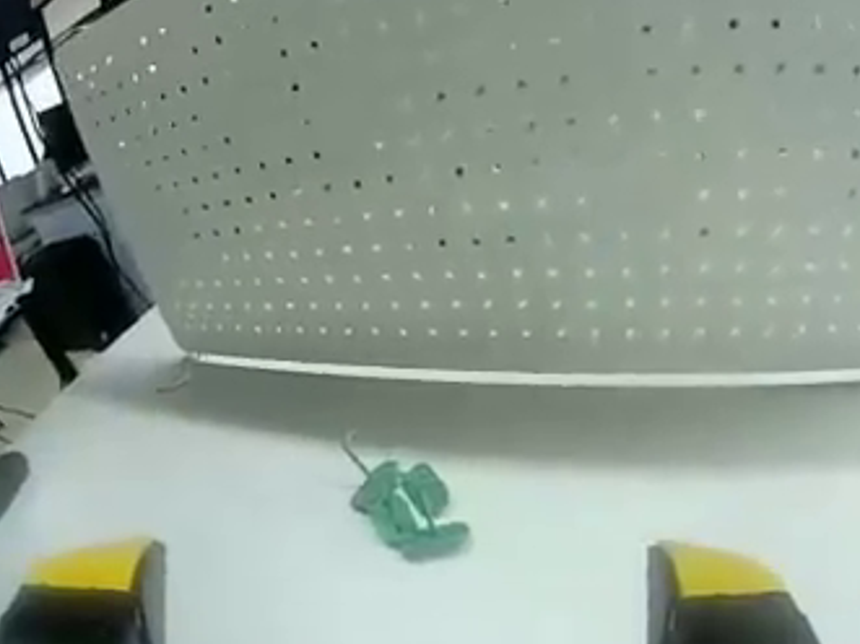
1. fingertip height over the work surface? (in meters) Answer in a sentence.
I'd estimate 0.181 m.
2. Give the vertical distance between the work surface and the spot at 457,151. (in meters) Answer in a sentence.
It's 0.196 m up.
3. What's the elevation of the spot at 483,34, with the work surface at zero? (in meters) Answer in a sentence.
It's 0.267 m up.
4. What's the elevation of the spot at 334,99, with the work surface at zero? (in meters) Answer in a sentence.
Its height is 0.245 m.
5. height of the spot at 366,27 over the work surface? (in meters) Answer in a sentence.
It's 0.287 m up.
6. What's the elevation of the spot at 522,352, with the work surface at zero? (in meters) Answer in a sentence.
It's 0.032 m up.
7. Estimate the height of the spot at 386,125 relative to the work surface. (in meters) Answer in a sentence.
Its height is 0.220 m.
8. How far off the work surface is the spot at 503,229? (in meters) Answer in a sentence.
It's 0.138 m up.
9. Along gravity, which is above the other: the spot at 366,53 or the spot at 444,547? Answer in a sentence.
It's the spot at 366,53.
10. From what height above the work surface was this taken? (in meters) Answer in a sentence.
The camera is at 0.291 m.
